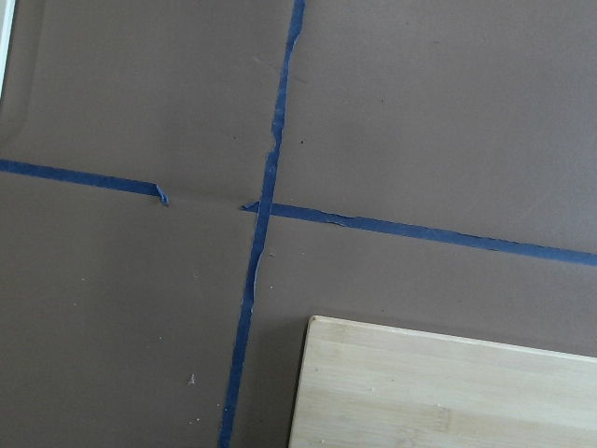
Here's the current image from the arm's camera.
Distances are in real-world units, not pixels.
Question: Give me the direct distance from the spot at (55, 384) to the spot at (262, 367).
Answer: Estimated: 6.7 inches.

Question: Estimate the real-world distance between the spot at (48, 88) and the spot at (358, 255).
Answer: Best guess: 11.4 inches.

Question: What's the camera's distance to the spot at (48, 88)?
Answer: Roughly 13.9 inches from the viewpoint.

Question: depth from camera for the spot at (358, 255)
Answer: Estimated at 14.0 inches.

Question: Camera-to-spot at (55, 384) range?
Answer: I'd estimate 13.8 inches.

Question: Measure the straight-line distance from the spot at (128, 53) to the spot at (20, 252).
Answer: Roughly 7.3 inches in a straight line.

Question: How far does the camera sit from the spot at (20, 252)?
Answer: 13.8 inches.

